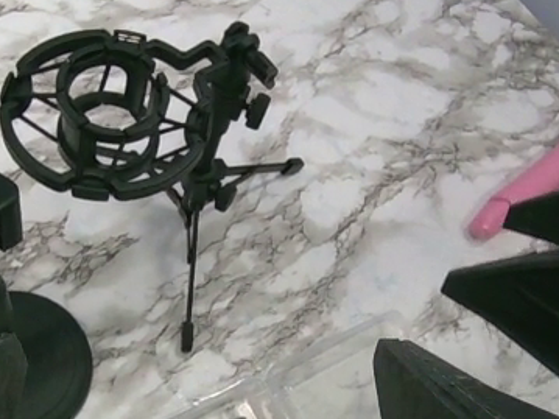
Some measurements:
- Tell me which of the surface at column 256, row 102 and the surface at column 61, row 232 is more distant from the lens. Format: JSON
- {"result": "surface at column 61, row 232"}
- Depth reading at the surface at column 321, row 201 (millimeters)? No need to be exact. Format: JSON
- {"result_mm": 537}
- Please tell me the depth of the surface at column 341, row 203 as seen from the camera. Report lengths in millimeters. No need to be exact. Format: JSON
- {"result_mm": 542}
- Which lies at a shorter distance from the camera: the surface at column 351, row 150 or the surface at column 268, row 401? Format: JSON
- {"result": "surface at column 268, row 401"}
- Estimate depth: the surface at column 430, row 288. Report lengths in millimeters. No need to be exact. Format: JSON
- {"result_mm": 523}
